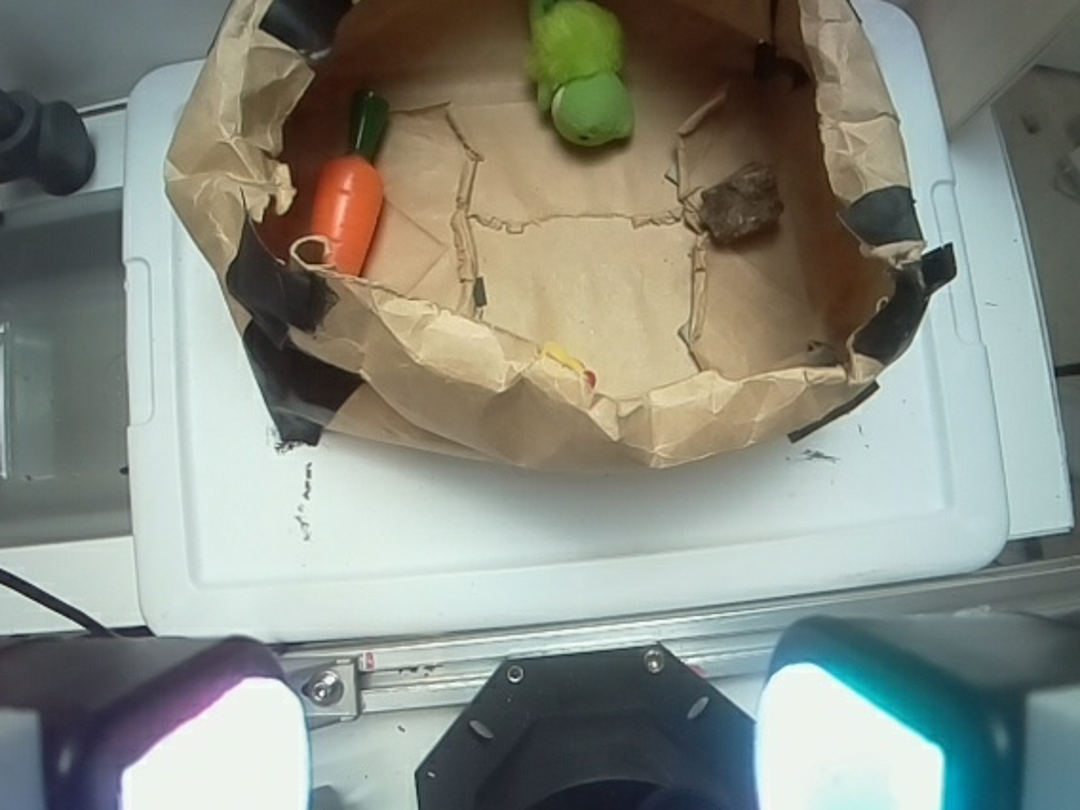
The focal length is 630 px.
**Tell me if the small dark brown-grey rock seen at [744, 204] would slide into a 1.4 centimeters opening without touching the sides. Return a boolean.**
False

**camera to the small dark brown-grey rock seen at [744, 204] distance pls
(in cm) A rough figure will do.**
Approximately 28 centimeters

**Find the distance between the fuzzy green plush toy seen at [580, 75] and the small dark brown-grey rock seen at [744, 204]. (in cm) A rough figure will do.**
Approximately 9 centimeters

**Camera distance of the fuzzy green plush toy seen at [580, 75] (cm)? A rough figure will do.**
Approximately 27 centimeters

